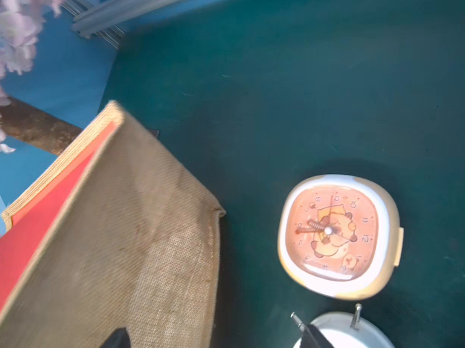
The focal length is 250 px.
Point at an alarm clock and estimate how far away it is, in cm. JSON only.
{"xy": [341, 231], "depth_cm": 21.7}
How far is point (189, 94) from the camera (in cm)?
43.9
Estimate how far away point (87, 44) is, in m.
0.615
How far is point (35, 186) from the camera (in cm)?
30.5
